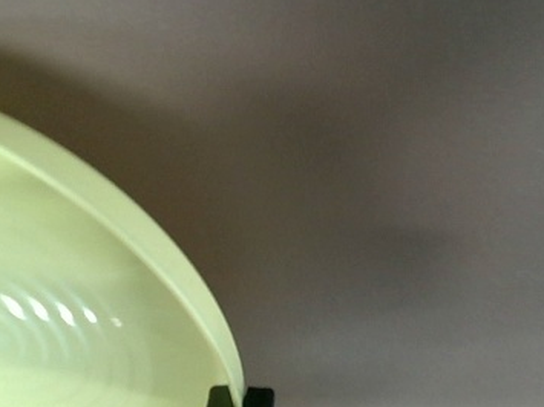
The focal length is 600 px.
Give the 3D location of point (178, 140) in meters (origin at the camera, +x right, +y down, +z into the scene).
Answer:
(-0.024, -0.016, 0.152)

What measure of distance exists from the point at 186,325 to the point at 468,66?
3.88 inches

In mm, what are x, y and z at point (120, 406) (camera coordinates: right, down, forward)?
(-49, 66, 193)

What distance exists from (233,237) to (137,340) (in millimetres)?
42

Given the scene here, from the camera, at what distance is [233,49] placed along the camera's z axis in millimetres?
137

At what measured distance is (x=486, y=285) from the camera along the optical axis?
17.6cm

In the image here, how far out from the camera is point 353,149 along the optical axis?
0.151m

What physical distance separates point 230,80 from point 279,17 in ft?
0.063

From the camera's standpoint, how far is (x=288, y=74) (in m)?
0.140

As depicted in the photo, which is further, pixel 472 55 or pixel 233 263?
pixel 233 263

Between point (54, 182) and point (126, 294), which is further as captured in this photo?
point (126, 294)

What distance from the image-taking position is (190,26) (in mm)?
135

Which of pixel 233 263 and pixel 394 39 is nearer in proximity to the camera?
pixel 394 39

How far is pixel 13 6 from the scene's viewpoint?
13.4 cm

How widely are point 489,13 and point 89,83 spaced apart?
0.094 metres

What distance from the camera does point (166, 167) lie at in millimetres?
158

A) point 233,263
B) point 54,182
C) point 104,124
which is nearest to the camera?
point 54,182

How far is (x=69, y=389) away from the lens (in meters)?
0.195

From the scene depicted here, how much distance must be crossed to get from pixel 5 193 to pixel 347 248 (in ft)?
0.305

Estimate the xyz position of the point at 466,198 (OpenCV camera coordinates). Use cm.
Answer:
(5.2, -0.1, 15.8)

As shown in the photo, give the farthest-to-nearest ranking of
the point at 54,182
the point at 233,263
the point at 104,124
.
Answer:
the point at 233,263 → the point at 104,124 → the point at 54,182

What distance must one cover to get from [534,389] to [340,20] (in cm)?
14.8

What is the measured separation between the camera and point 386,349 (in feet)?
0.640
